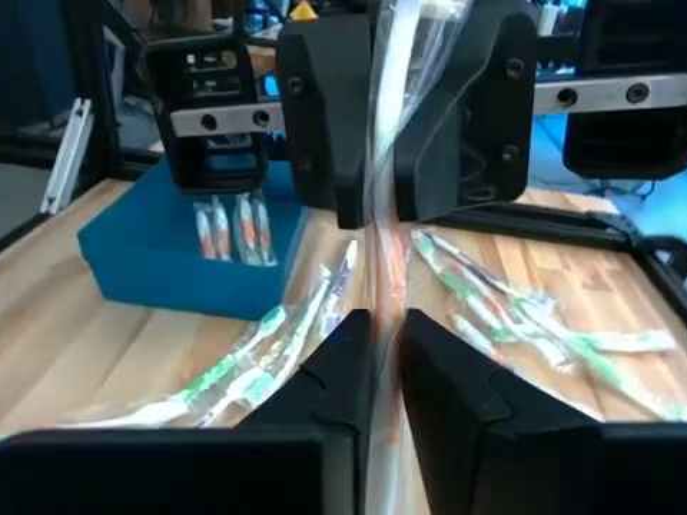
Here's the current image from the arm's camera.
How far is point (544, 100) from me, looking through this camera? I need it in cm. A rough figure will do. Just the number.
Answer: 14
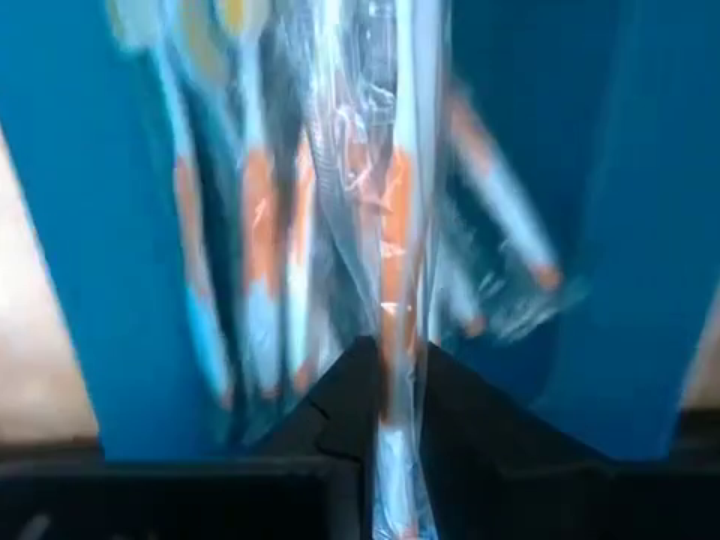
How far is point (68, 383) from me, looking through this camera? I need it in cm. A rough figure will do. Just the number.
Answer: 22
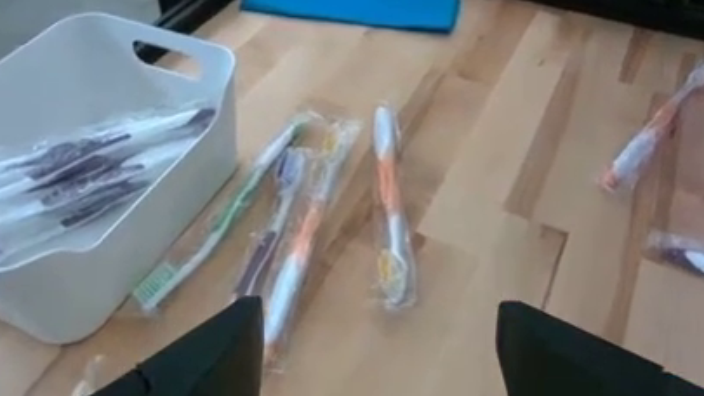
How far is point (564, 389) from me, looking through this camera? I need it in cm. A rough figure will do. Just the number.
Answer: 8
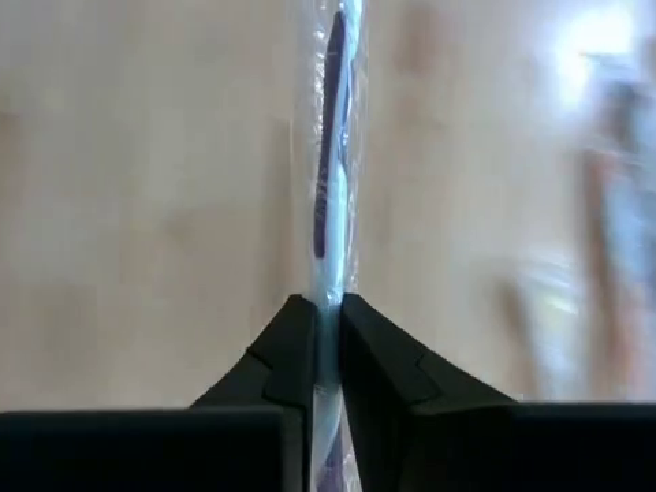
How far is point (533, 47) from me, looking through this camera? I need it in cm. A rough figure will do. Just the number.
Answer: 22
